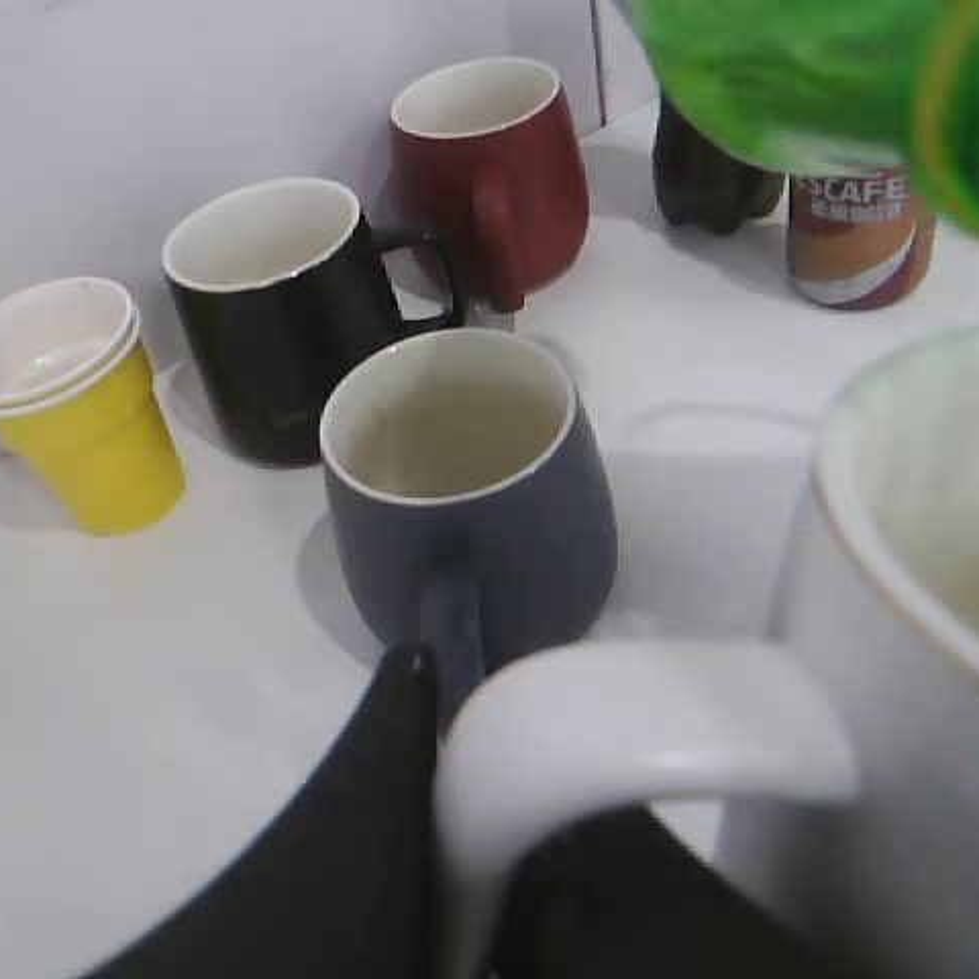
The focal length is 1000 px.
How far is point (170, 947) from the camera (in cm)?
6.4
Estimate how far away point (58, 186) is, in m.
0.427
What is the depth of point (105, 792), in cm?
32.1
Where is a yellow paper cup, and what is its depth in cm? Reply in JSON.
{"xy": [72, 398], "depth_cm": 35.4}
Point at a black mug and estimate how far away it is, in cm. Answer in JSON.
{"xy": [284, 306], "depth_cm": 37.3}
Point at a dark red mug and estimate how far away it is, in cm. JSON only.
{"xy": [488, 172], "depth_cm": 43.0}
